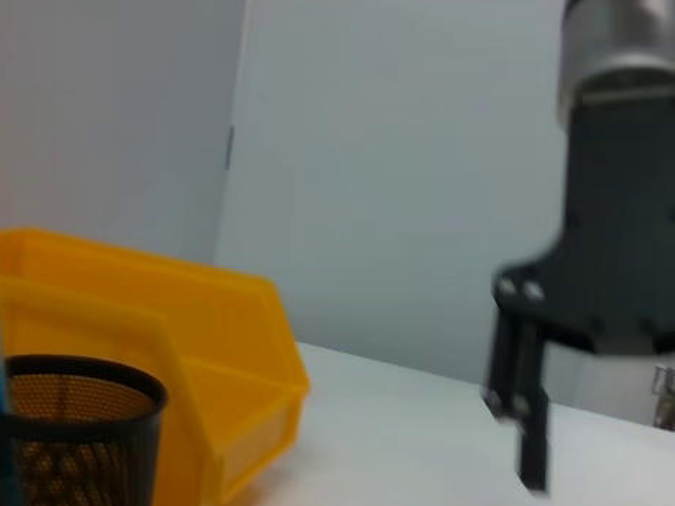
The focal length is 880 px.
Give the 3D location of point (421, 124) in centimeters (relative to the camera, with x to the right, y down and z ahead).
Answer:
(8.4, -12.8, 89.1)

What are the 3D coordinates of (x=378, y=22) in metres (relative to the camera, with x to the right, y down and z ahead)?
(0.040, -0.228, 0.885)

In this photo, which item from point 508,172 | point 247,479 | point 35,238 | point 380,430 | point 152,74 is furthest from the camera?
point 508,172

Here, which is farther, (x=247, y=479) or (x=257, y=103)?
(x=257, y=103)

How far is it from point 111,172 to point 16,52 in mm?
155

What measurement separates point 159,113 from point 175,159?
0.188 feet

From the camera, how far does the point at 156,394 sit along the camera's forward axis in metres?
0.359

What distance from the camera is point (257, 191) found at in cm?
92.7

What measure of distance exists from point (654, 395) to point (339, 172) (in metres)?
1.885

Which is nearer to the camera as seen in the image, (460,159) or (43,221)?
(43,221)

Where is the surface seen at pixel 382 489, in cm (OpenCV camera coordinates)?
(2.9, 15.0, 55.2)

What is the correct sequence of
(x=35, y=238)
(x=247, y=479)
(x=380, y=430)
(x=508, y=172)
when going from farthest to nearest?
(x=508, y=172)
(x=380, y=430)
(x=35, y=238)
(x=247, y=479)

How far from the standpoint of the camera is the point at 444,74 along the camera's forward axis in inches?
34.72

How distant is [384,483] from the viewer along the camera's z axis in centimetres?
56.3

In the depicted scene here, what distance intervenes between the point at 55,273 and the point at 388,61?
444 millimetres

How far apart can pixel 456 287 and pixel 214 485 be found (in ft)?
1.728

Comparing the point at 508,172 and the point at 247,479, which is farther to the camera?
the point at 508,172

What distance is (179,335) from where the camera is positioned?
1.803 ft

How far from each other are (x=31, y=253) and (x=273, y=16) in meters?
0.424

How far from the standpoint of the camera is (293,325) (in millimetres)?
941

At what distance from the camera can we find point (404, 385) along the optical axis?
79.0cm

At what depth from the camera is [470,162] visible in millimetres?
889

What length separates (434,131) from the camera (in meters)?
0.889
